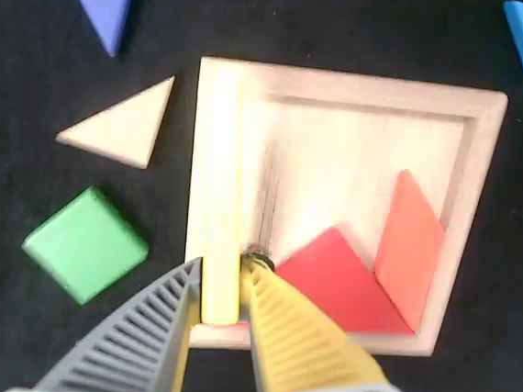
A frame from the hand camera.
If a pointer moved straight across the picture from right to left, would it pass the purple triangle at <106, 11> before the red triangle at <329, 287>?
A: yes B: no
B
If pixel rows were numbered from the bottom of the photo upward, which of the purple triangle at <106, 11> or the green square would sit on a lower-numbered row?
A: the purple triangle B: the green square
B
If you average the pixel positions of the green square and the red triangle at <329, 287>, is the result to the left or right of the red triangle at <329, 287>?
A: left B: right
A
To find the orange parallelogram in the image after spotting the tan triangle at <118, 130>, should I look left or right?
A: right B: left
A
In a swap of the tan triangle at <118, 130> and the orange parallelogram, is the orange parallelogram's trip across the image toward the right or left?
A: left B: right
A
